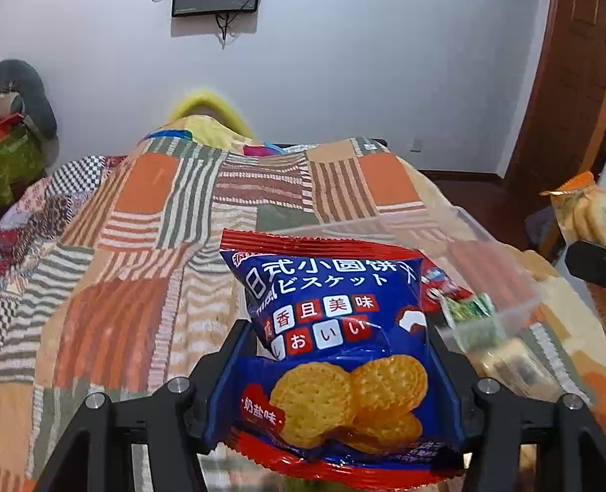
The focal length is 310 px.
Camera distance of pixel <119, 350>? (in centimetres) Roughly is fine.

About 27 centimeters.

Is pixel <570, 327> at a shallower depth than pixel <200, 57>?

Yes

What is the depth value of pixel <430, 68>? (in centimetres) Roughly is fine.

I'd estimate 144 centimeters.

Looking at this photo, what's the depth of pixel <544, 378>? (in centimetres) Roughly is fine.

Roughly 18 centimeters.

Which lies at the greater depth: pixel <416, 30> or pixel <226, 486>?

Pixel <416, 30> is further away.

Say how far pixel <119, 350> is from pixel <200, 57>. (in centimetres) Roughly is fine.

Somewhere around 140 centimeters.

